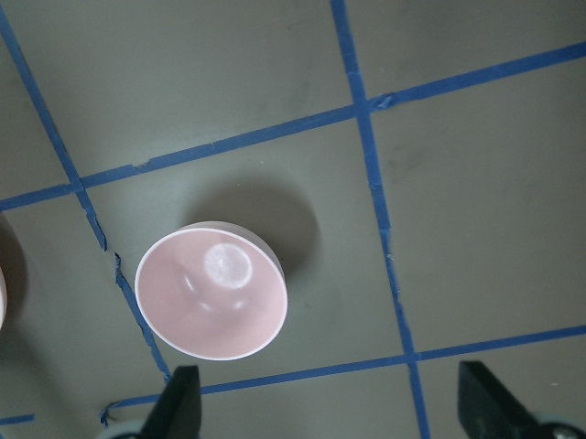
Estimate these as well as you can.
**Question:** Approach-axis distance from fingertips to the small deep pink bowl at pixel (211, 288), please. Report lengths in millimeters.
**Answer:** 226 mm

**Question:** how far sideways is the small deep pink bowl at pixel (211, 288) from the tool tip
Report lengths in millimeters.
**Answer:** left 91 mm

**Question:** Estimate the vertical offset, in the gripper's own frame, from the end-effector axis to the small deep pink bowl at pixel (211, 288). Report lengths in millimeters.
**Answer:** down 28 mm

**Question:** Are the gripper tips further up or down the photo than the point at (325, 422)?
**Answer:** up

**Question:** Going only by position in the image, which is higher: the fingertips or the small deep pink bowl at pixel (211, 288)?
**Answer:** the small deep pink bowl at pixel (211, 288)

